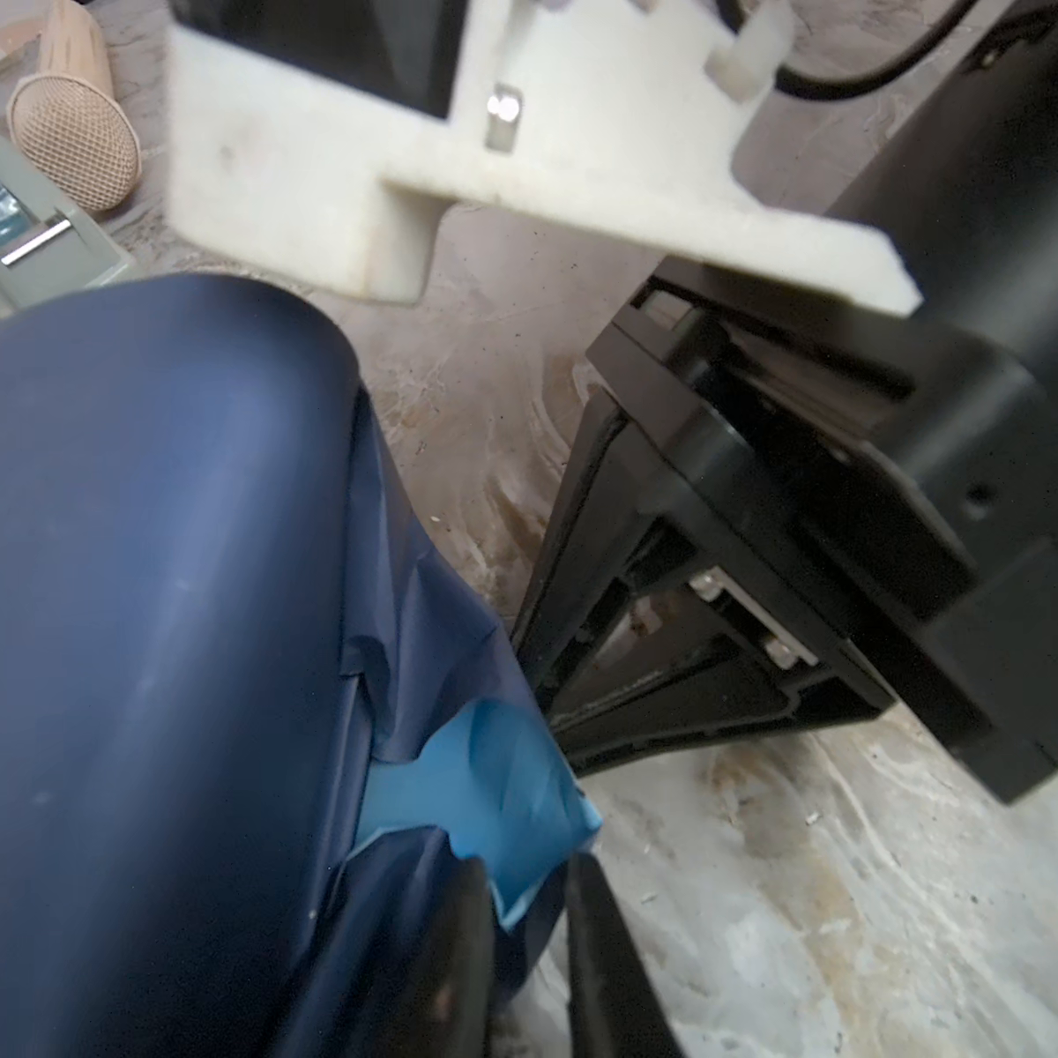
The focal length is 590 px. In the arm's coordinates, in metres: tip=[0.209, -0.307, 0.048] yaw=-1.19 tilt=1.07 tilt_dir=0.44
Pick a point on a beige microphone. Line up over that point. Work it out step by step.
Beige microphone: at (70, 130)
Where the gripper would land: (534, 911)
Gap right in the picture ≈ -0.197 m
Gap up in the picture ≈ 0.280 m
Picture right, in the arm's axes = (cos(yaw), sin(yaw)) = (cos(-1.19), sin(-1.19)) = (0.372, -0.928)
Picture up, in the arm's axes = (-sin(yaw), cos(yaw)) = (0.928, 0.372)
Move = gap right × picture right + gap up × picture up = -0.197 × (0.372, -0.928) + 0.280 × (0.928, 0.372) = (0.187, 0.287) m
Target = tip + move = (0.209, -0.307) + (0.187, 0.287) = (0.396, -0.020) m
Length of the move = √(0.187² + 0.287²) = 0.343 m
Already lined up (within 0.02 m)? 0.343 ≥ 0.02, so no
